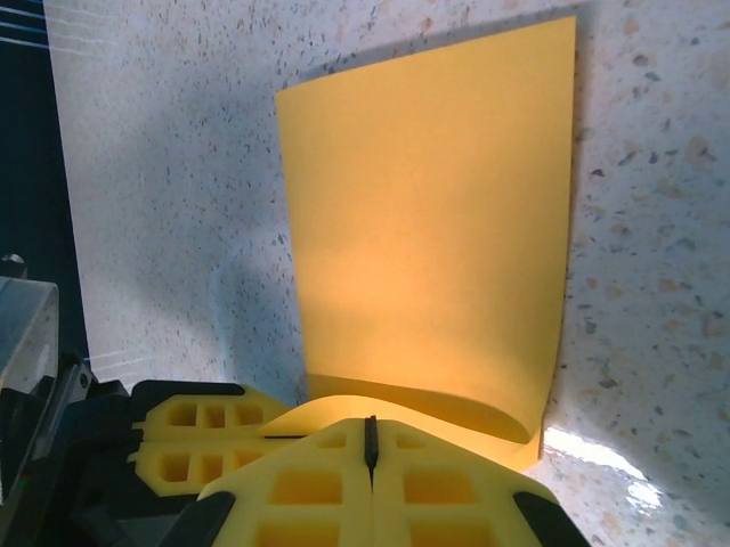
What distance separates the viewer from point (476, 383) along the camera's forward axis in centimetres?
11.4

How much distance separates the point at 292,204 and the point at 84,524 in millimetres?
119

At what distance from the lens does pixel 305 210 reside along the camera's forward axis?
0.162 meters

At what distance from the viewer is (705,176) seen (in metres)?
0.075

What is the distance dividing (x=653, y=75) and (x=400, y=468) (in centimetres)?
8.1

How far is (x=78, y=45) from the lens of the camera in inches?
16.81

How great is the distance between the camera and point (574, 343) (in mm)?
95

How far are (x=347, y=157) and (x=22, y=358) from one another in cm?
10.5

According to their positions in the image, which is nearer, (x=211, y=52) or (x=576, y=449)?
(x=576, y=449)

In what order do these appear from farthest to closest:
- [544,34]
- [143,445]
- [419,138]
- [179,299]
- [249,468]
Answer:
[179,299] > [143,445] > [419,138] > [544,34] > [249,468]

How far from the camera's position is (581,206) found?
91mm

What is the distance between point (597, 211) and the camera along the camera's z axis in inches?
3.48

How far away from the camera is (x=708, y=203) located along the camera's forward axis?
7.5 cm

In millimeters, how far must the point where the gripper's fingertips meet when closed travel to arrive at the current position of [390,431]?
13

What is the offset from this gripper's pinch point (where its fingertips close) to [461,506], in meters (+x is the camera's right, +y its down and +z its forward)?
(0.011, -0.004, -0.035)

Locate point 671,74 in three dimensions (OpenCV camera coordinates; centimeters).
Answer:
(5.3, -3.5, 7.7)

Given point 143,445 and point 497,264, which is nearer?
point 497,264

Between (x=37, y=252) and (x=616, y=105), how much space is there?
27.96 inches

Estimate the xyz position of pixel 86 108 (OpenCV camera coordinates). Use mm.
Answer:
(-276, -167, 435)

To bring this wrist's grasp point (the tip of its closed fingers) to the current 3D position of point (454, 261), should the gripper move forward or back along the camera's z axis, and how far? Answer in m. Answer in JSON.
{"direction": "forward", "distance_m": 0.022}

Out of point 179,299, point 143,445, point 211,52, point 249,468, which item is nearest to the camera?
point 249,468

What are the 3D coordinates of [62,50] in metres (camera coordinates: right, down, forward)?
(-0.338, -0.253, 0.490)

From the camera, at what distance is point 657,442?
8.5 cm

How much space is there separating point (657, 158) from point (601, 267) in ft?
0.073

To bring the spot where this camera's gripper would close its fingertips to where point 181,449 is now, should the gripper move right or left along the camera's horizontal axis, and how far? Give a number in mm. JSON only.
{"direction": "left", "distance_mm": 61}

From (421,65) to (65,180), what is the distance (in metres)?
0.648
